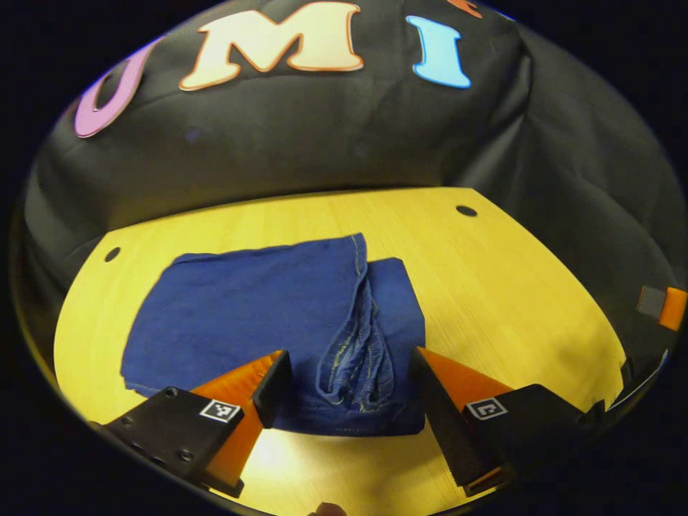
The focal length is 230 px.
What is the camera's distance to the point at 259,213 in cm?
42.7

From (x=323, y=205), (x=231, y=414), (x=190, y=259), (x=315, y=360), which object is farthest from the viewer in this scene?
(x=323, y=205)

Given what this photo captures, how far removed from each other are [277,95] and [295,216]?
0.267m

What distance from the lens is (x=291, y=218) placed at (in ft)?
1.348

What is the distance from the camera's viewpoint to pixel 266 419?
86 mm

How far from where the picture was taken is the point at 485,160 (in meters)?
0.463

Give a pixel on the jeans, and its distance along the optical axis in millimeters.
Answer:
[250, 322], 213 millimeters

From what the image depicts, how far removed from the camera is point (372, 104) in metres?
0.340

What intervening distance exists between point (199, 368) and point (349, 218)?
351 millimetres

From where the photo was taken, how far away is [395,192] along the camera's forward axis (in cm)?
49.3

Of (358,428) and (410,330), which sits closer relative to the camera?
(358,428)

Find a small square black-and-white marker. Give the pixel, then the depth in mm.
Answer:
[221,411], 62 mm

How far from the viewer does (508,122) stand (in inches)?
14.90

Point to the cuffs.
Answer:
(354, 358)

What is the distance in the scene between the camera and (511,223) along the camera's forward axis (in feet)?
1.377

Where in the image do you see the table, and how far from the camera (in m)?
(501, 301), 0.257 m

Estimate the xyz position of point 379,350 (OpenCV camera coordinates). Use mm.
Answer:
(30, 89, 180)

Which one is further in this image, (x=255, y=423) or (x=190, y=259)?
(x=190, y=259)

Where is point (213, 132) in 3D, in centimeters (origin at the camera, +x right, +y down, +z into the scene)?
(-24.0, -26.2, 31.2)

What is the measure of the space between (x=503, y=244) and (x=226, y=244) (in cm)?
50.7

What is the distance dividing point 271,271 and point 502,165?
0.631 m
